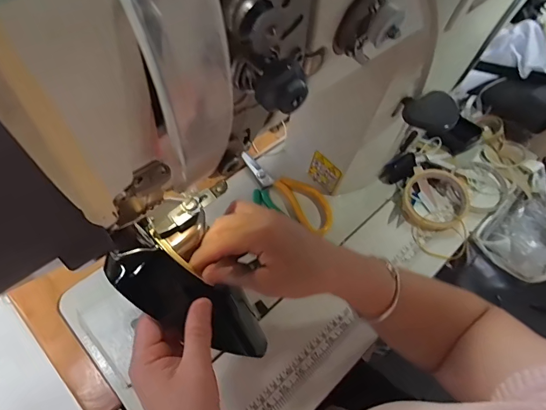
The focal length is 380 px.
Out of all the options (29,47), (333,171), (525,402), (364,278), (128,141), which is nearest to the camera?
(29,47)

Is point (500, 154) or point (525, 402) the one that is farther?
point (500, 154)

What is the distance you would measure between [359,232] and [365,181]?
3.18 inches

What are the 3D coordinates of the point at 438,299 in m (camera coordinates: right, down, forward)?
(0.168, 0.096, 0.386)

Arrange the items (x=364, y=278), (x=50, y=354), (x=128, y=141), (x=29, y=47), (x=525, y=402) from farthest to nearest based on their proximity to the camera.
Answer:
(x=50, y=354) > (x=364, y=278) > (x=525, y=402) > (x=128, y=141) > (x=29, y=47)

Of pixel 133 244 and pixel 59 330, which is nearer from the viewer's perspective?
pixel 133 244

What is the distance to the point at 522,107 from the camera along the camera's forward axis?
0.57 metres

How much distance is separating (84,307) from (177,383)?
22.4cm

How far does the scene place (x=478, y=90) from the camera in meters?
0.64

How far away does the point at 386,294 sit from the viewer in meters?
0.35

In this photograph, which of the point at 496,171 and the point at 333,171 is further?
the point at 496,171

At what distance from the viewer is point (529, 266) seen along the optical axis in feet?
1.79

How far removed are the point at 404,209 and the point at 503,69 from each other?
0.29m

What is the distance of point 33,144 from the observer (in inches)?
4.81

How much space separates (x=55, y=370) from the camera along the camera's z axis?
41.9 cm

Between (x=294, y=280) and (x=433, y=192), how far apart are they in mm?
351

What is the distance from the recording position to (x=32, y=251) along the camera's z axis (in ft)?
0.54

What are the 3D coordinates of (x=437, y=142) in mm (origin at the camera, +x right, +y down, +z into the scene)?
(261, -98, 602)

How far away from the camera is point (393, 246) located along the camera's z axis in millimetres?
522

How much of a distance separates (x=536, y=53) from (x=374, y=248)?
40.3 cm

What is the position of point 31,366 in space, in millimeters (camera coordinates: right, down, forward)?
(-268, 179, 421)

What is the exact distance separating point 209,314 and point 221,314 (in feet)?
0.08

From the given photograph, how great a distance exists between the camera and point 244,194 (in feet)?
1.77
